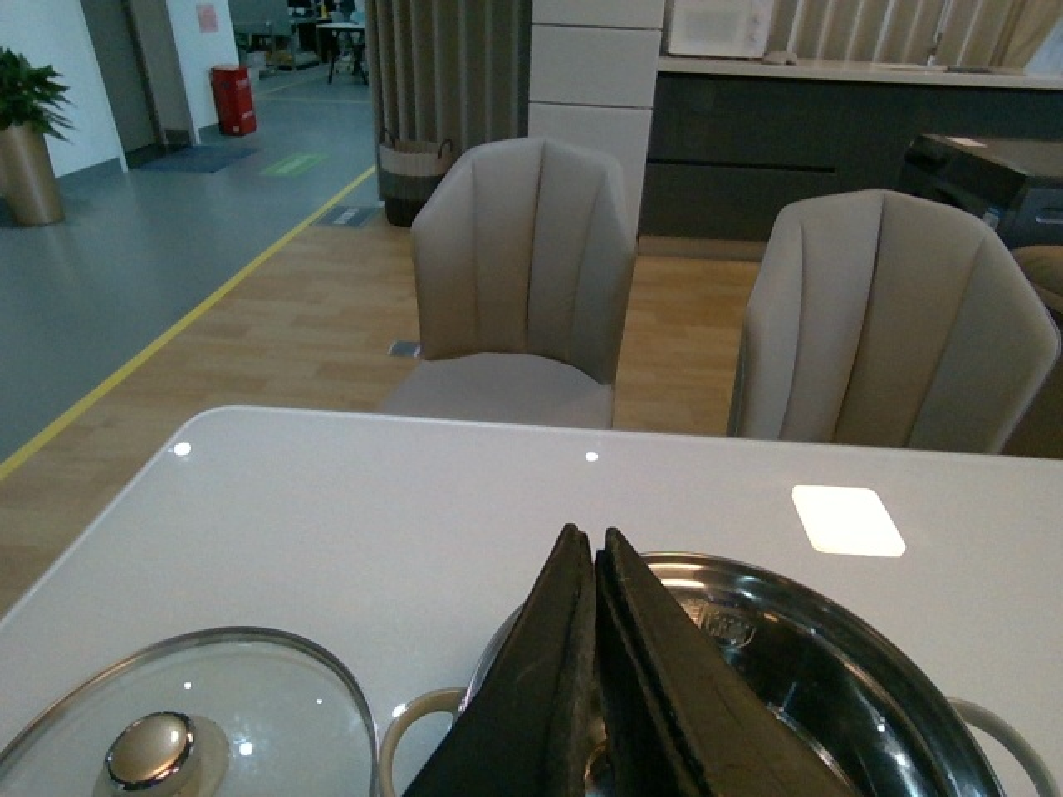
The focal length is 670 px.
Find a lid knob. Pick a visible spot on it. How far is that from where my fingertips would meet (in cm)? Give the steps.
Where the fingertips would meet: pixel (588, 548), depth ≈ 10.2 cm
Lid knob: pixel (150, 754), depth ≈ 35.1 cm
Ahead = object depth − fingertip depth = 35.1 − 10.2 = 24.9 cm
Right of the fingertips ≈ -21.2 cm
Down from the fingertips ≈ 16.4 cm
Total distance = √(ahead² + right² + down²) = √(24.9² + (-21.2)² + 16.4²) = 36.6 cm
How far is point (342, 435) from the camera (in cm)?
74.6
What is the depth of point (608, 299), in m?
1.37
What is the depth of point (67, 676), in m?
0.47
